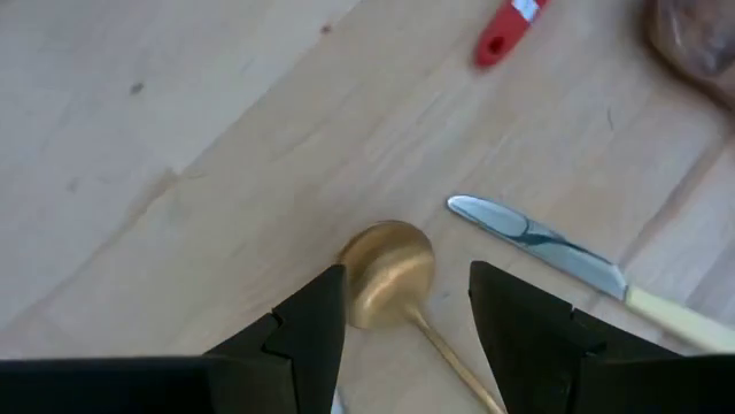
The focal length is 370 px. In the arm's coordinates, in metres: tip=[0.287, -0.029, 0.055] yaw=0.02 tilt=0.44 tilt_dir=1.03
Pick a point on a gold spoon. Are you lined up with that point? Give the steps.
Gold spoon: pixel (391, 274)
Spot straight below the gripper: (370, 260)
Error right in the image ~ 0.009 m
Error up in the image ~ -0.006 m
Image right, in the arm's axes = (cos(yaw), sin(yaw)) = (cos(0.02), sin(0.02)) = (1.000, 0.020)
Image up, in the arm's axes = (-sin(yaw), cos(yaw)) = (-0.020, 1.000)
Move = error right * image right + error up * image up = 0.009 * (1.000, 0.020) + (-0.006) * (-0.020, 1.000) = (0.009, -0.006) m
New position = tip + move = (0.287, -0.029) + (0.009, -0.006) = (0.296, -0.035) m
Length of the move = sqrt(0.009**2 + (-0.006)**2) = 0.011 m
Lined up (within 0.02 m)? 0.011 < 0.02, so yes
